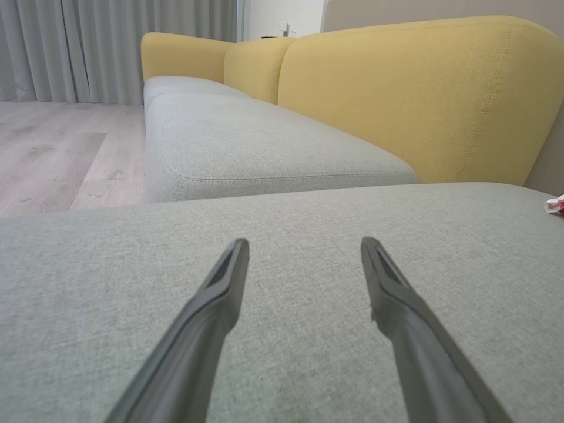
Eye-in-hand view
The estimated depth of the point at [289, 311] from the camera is 0.140 m.
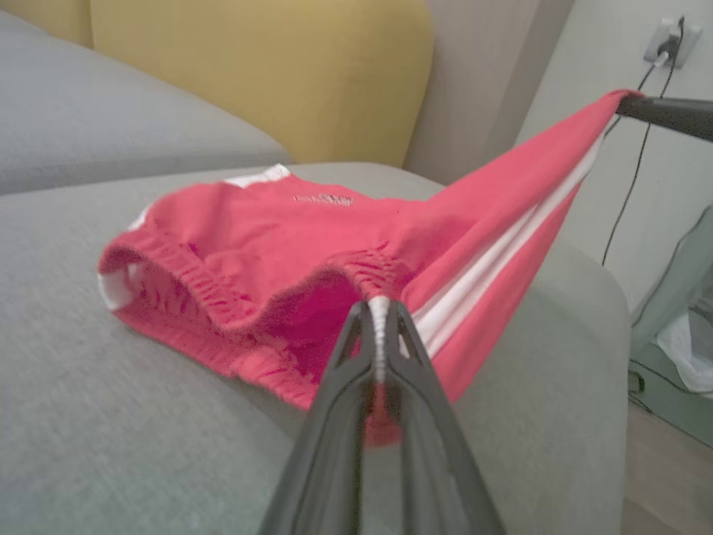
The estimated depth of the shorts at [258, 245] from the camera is 0.251 m.
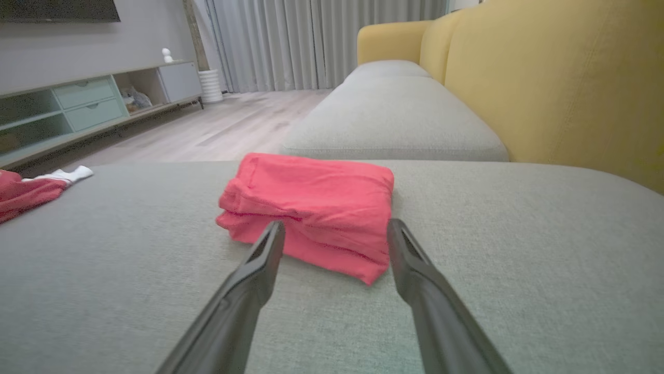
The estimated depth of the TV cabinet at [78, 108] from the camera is 1.653 m.
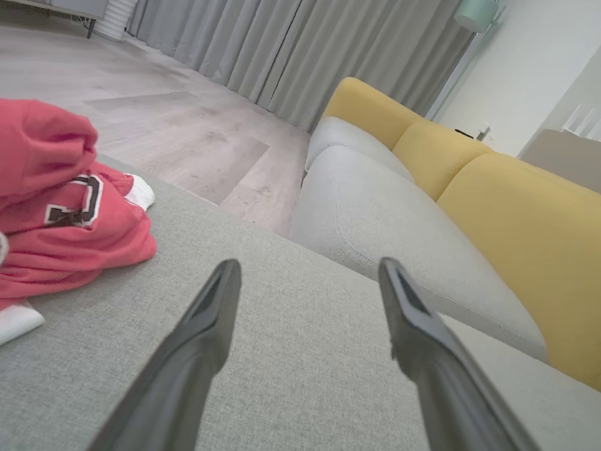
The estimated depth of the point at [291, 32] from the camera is 3.338 m.
